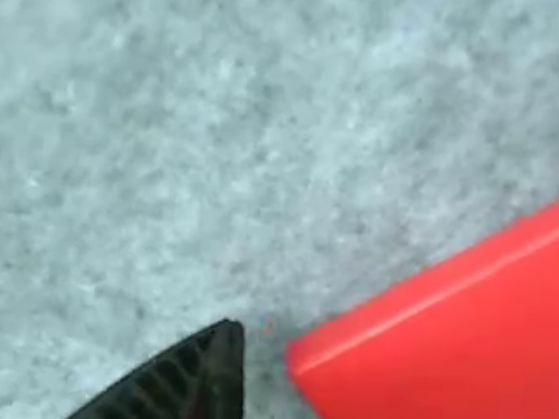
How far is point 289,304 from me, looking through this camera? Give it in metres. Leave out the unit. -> 0.125
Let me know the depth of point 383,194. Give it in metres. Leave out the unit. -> 0.117
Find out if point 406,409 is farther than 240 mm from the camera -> Nope
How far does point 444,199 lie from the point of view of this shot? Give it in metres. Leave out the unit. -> 0.116
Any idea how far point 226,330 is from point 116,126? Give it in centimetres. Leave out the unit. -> 3.4
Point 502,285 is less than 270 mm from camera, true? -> Yep
